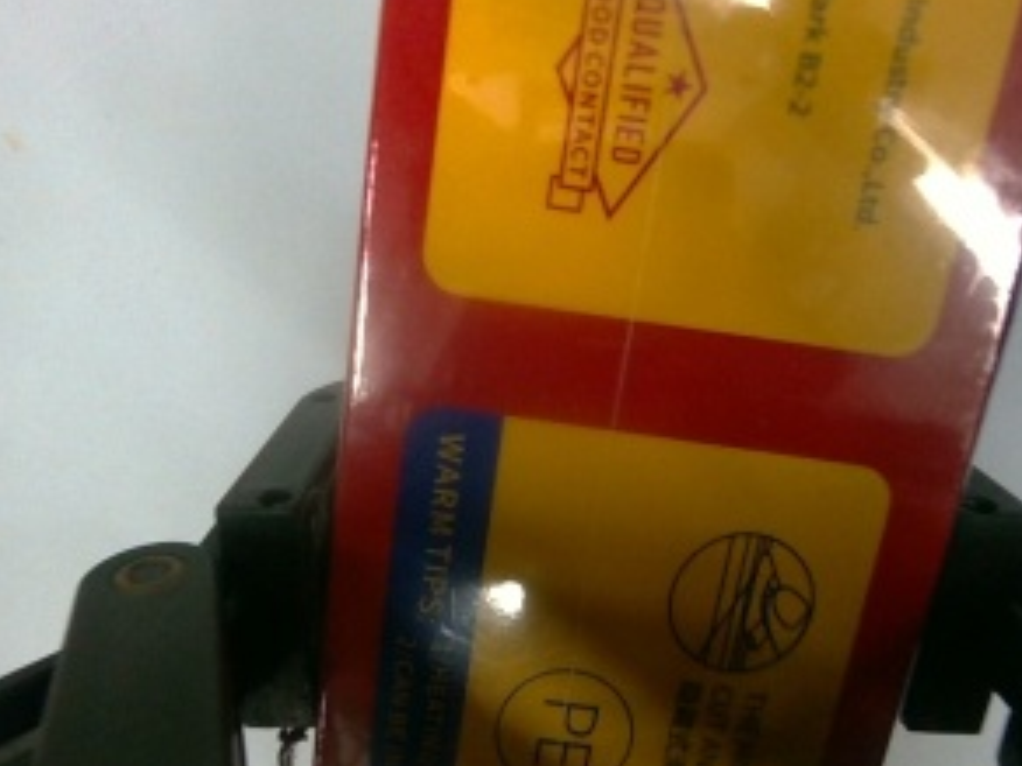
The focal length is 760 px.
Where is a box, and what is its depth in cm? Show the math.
Location: (708, 173)
Endpoints: (350, 370), (978, 417)
Span in pixels = √((978 - 350)² + (417 - 370)²) = 630 px
Physical span ≈ 4.7 cm
Depth = focal length × physical span / span in pixels = 760 × 4.7 / 630 = 5.7 cm
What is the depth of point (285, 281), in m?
0.117
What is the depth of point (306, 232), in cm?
11.6
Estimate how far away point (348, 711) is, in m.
0.065
